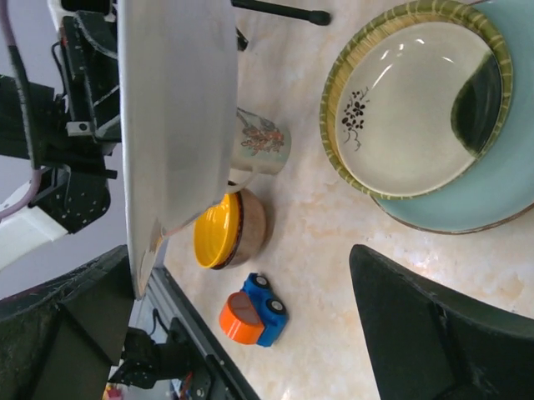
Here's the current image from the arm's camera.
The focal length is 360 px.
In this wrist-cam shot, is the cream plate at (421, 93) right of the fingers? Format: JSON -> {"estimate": true}
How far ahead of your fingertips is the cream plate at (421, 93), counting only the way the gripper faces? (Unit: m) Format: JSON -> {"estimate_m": 0.201}
